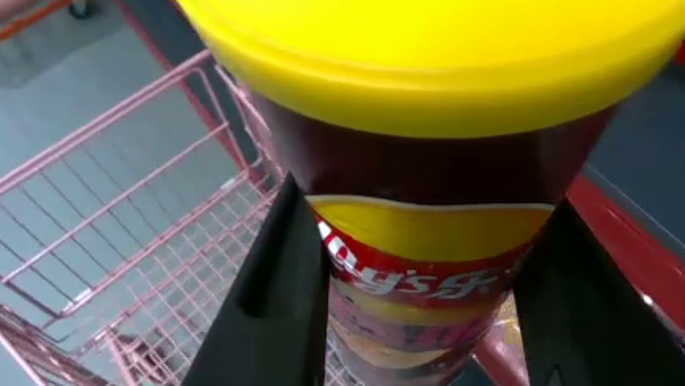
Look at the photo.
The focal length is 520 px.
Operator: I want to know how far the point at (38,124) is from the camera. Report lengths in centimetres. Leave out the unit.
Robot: 163.9
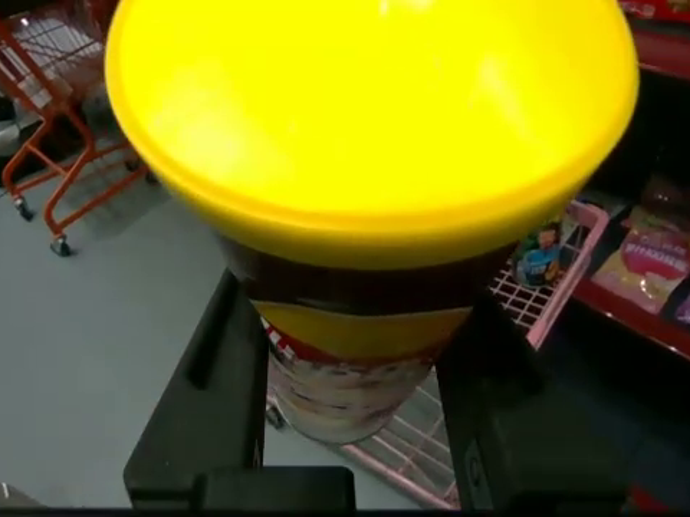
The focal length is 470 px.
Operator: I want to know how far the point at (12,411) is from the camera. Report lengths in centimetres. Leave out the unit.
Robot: 130.7
